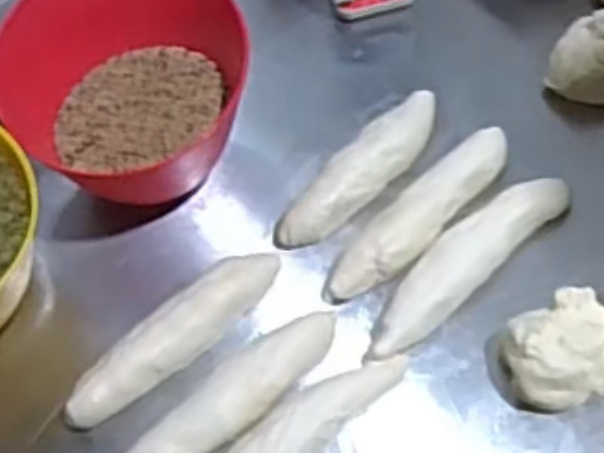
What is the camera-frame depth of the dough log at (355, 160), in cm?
70.0
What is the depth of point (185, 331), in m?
0.623
